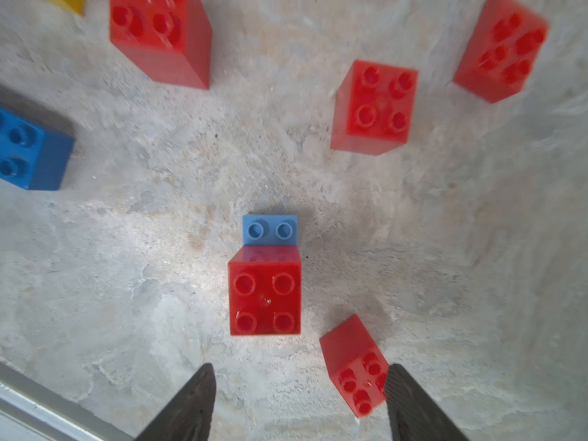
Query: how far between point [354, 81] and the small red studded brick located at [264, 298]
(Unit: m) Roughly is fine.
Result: 0.10 m
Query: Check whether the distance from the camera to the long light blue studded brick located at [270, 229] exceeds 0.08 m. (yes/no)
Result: yes
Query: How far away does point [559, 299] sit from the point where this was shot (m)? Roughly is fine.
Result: 0.18 m
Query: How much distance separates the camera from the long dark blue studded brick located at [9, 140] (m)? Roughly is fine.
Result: 0.13 m
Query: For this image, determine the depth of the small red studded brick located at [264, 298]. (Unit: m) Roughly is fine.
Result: 0.11 m
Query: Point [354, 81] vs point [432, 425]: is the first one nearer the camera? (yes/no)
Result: no
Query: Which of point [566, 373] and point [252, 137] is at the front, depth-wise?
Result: point [252, 137]
